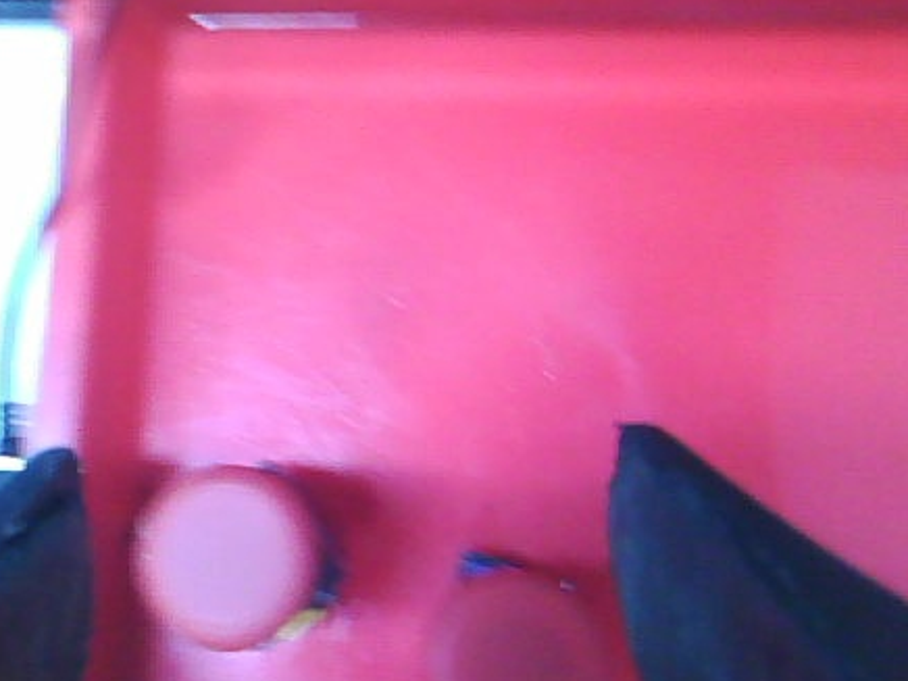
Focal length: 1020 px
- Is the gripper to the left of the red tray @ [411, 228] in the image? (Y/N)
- Y
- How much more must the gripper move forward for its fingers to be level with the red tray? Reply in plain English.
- 7.5 inches.
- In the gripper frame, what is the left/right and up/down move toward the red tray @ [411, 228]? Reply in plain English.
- The gripper should go 0.7 inches to the right and 1.4 inches down.
